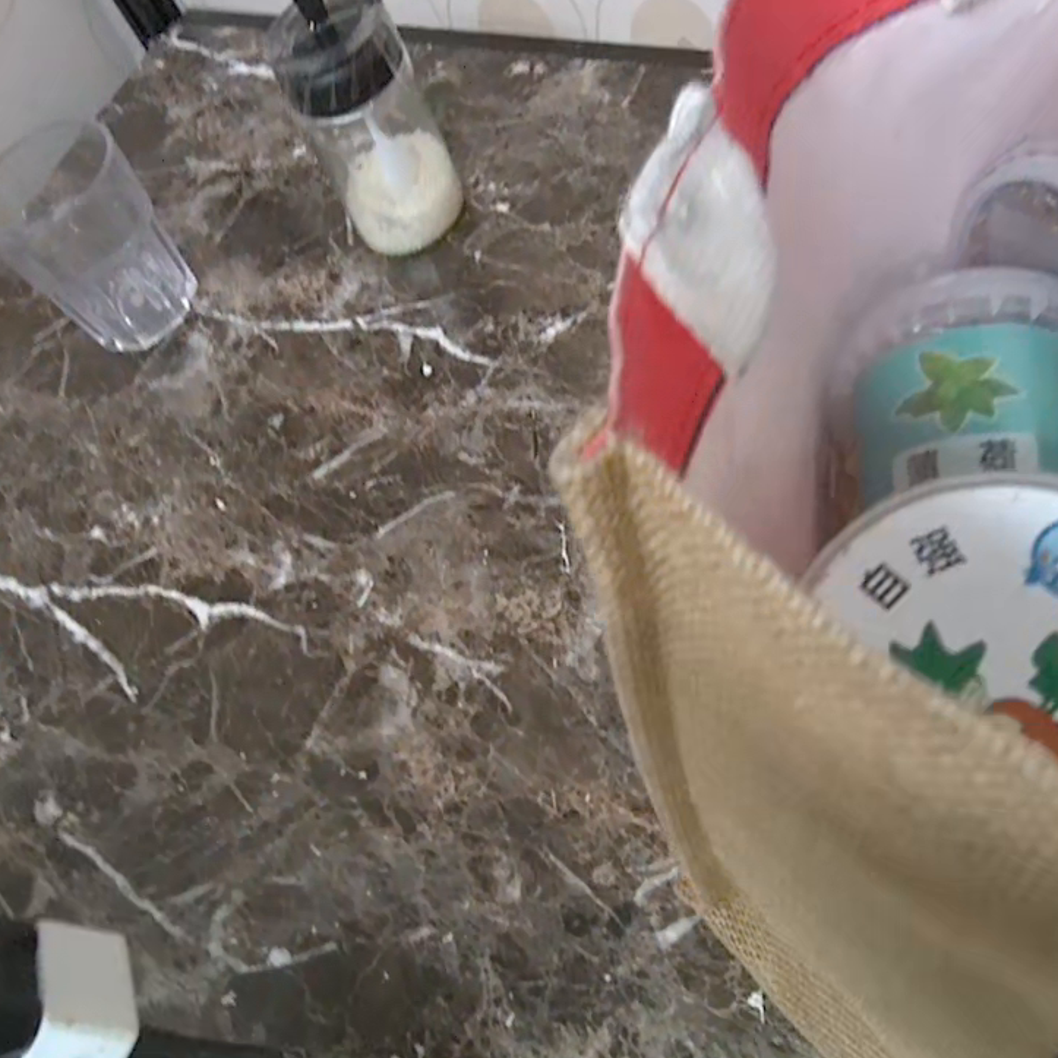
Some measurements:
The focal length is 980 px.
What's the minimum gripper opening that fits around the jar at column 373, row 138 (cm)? approximately 6.0 cm
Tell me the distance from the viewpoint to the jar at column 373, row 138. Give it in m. approximately 0.483 m
